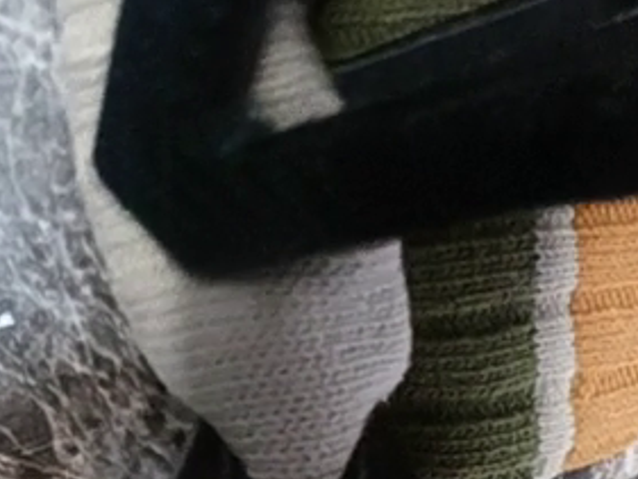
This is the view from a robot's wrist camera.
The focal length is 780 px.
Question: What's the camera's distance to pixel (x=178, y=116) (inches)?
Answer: about 2.4 in

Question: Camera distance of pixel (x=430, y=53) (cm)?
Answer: about 6.5 cm

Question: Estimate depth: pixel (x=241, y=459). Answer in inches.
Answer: about 2.8 in

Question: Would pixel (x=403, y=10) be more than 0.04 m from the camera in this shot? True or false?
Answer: true

